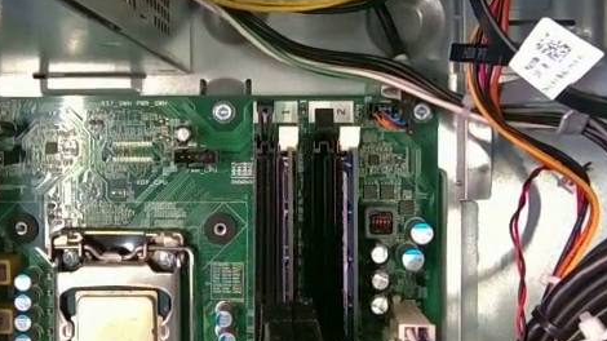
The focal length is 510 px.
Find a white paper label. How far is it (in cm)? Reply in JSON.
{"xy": [552, 61], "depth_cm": 10.8}
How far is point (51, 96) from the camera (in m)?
0.192
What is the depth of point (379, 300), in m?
0.176
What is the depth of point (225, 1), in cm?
17.2
